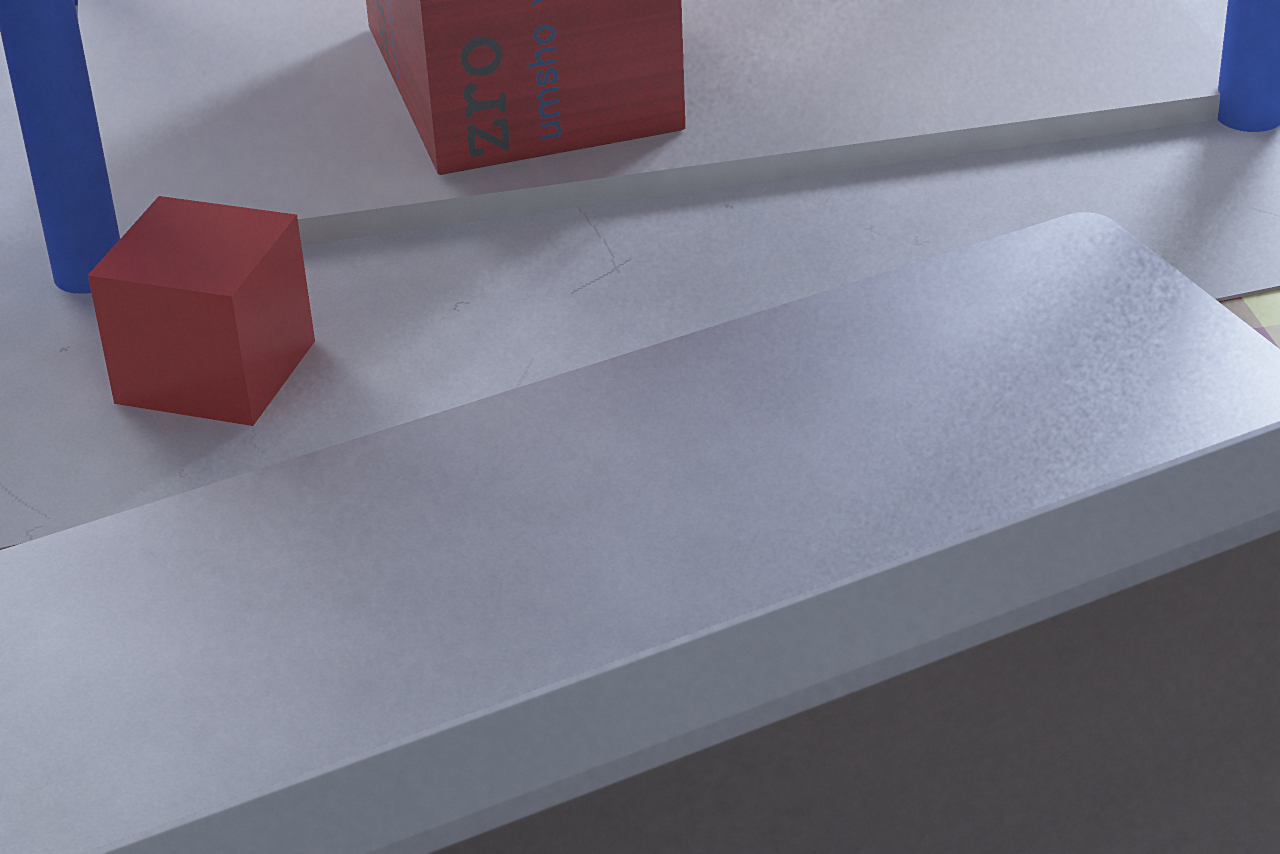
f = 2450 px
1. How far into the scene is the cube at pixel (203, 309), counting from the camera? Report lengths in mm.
Around 535 millimeters.
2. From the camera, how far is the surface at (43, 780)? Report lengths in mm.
Around 445 millimeters.
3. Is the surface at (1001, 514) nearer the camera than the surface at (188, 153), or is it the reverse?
The surface at (1001, 514).
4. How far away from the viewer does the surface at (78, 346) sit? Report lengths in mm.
Around 580 millimeters.
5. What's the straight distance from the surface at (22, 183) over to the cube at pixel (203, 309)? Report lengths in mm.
Around 132 millimeters.
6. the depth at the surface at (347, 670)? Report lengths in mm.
Around 466 millimeters.
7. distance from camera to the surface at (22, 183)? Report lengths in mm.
Around 643 millimeters.
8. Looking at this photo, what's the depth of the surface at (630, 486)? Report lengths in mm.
Around 508 millimeters.
